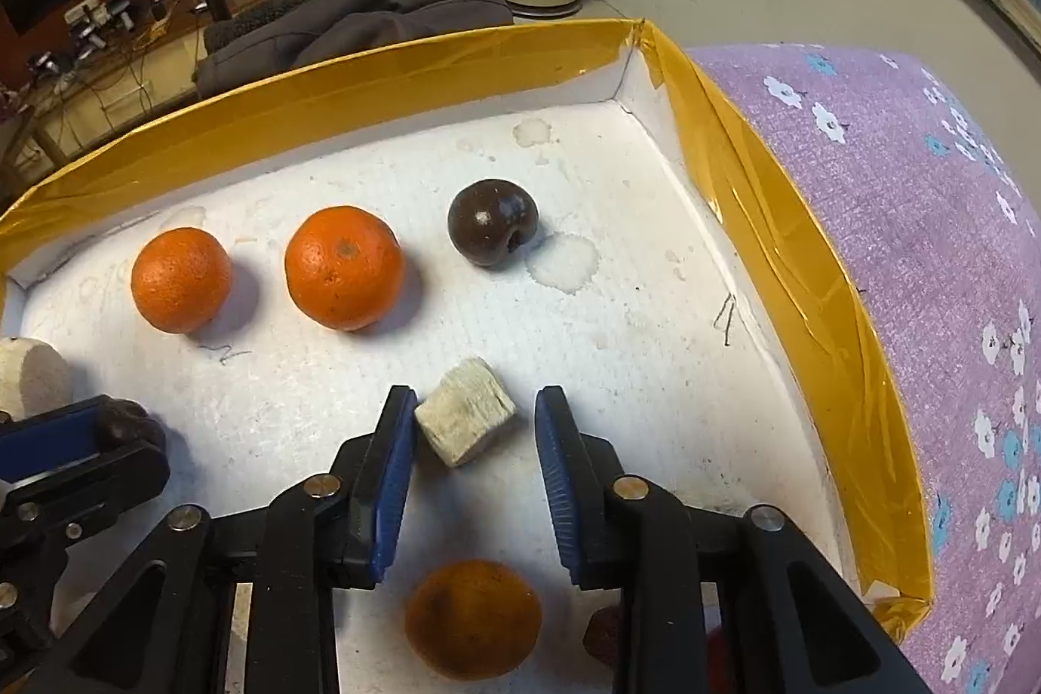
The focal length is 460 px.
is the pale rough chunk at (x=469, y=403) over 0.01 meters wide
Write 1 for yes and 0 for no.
1
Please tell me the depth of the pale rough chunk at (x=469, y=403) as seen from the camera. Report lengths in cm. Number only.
11.1
